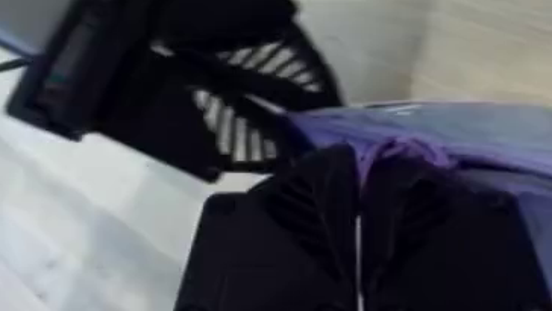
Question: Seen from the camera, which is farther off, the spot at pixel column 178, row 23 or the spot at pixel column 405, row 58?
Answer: the spot at pixel column 405, row 58

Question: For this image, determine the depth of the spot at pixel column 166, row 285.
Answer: about 408 millimetres

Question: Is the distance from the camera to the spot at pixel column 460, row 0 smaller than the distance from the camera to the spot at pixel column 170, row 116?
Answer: no

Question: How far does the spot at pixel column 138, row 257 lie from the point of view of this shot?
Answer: about 426 millimetres

